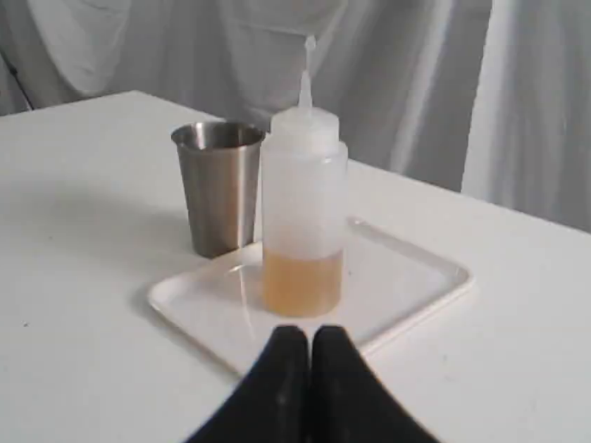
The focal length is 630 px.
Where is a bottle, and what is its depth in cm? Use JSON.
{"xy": [304, 150], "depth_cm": 48.5}
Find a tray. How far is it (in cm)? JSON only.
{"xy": [401, 282], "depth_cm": 61.2}
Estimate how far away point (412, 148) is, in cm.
138.9
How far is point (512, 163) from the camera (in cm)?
128.3
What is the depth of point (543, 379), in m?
0.49
